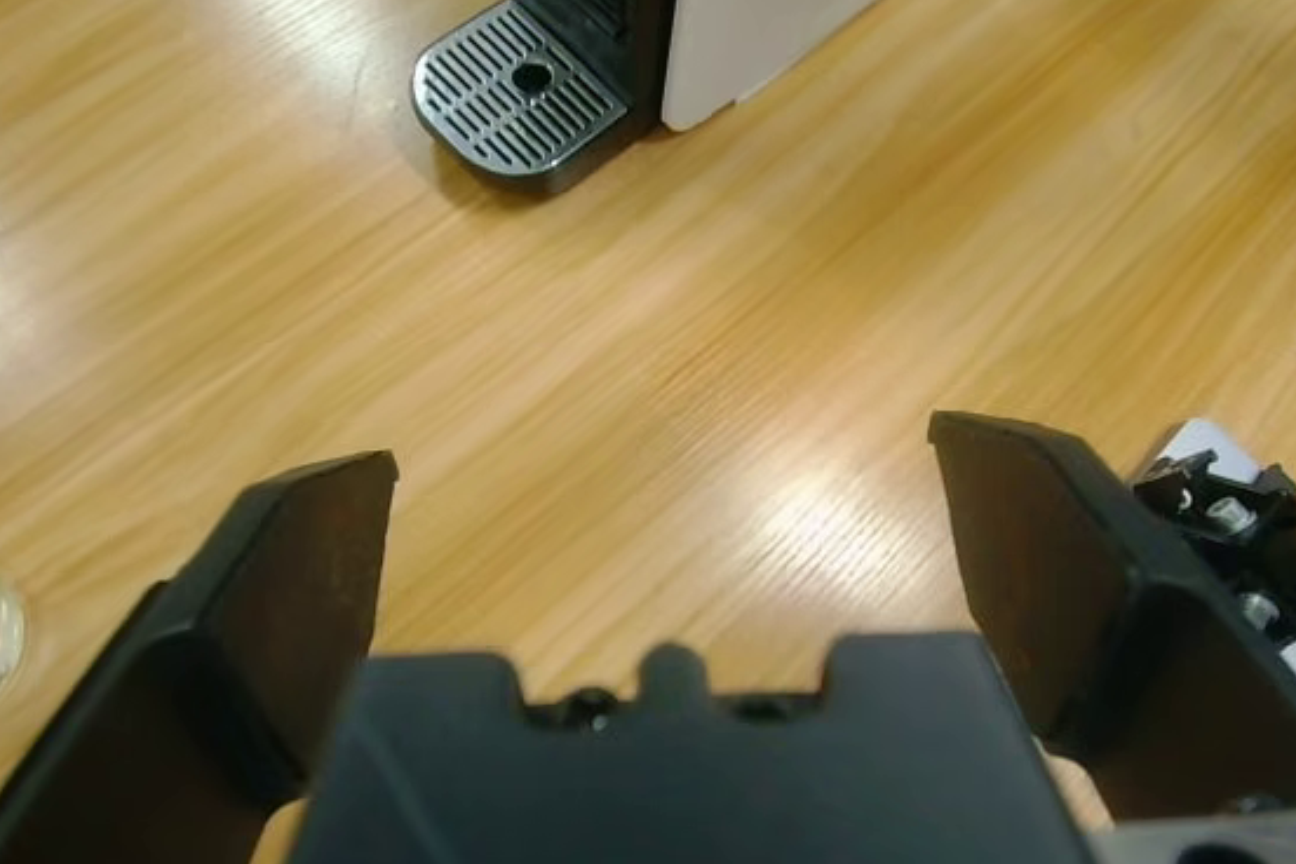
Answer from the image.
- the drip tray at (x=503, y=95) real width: 8.6 centimeters
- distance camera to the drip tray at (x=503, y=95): 31.6 centimeters
